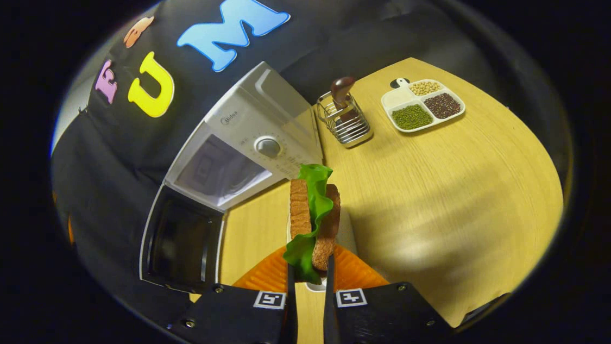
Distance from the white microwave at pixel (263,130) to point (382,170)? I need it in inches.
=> 8.3 in
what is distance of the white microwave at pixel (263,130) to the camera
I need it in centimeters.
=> 26.9 cm
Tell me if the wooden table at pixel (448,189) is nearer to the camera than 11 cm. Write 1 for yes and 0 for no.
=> 0
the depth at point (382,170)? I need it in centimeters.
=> 27.4 cm
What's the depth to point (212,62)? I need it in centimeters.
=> 42.0 cm
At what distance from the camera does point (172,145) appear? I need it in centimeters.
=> 64.8 cm
